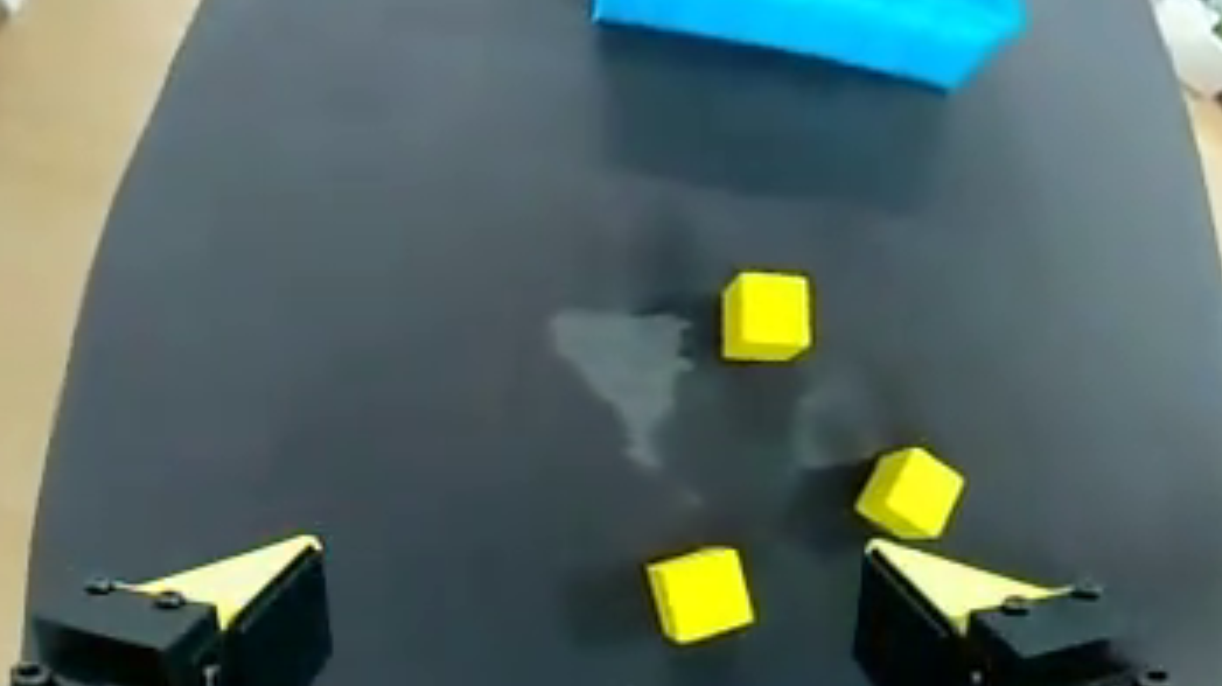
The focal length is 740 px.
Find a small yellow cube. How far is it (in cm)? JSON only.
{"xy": [761, 306], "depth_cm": 29.9}
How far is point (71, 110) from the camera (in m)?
1.099
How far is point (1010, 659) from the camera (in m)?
0.063
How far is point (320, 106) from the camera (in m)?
0.339
